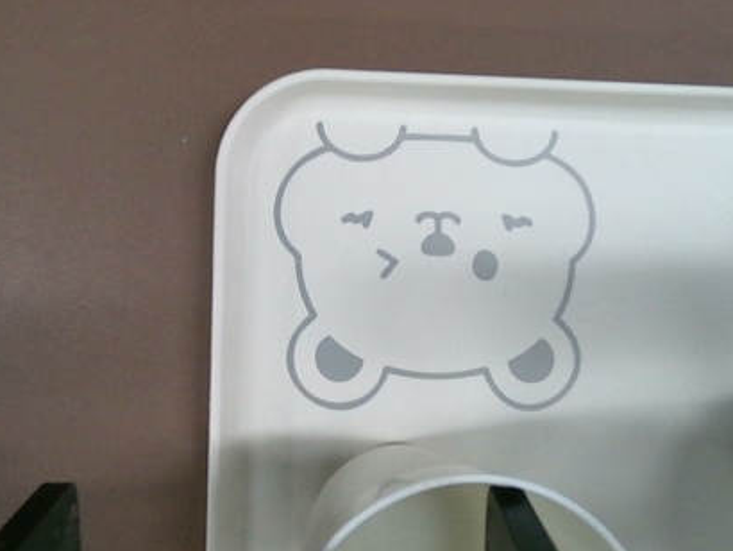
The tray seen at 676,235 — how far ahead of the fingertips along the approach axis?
6.9 cm
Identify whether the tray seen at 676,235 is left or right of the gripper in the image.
right
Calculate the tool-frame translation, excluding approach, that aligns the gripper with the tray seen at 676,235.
right by 12.6 cm; up by 6.5 cm
